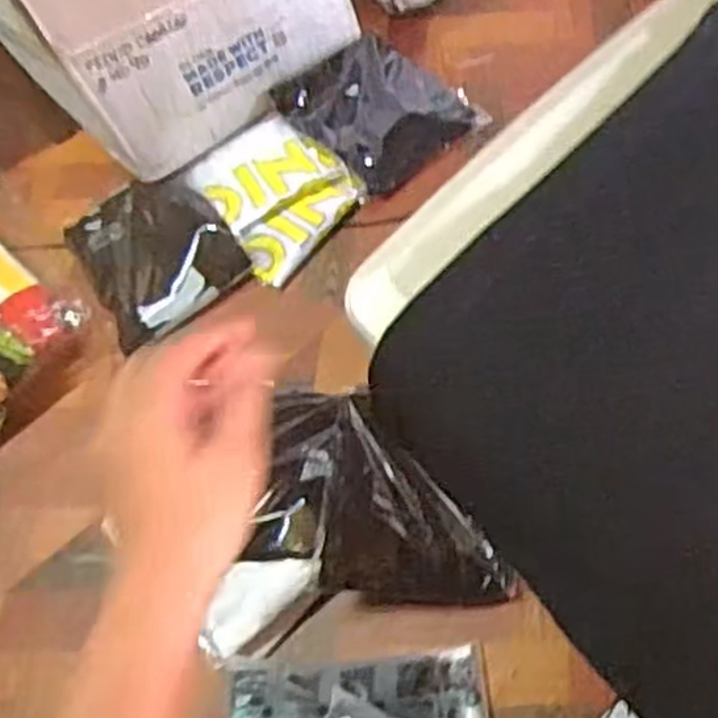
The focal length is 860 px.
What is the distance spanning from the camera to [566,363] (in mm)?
499

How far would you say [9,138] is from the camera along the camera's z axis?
169.3 centimetres

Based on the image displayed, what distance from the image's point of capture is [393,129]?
1336 mm

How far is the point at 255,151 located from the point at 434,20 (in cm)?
39.0

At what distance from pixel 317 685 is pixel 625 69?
74.9 cm

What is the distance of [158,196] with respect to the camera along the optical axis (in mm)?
1406

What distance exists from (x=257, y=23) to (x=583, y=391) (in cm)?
98.3

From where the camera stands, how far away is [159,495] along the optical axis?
0.41 meters

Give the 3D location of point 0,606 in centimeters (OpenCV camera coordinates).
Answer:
(-42.4, 30.7, 122.6)

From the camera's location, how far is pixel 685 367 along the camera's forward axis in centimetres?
48.6

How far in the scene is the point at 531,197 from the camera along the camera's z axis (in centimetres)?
48.4

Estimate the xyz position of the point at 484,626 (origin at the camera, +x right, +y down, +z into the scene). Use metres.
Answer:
(0.159, 0.319, 1.037)

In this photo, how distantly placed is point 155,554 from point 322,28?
1.14 m

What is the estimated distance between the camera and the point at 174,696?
1.285ft

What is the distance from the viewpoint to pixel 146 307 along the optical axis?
132.8 centimetres

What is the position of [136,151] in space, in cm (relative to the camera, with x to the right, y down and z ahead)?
(-30.0, -30.2, 133.9)
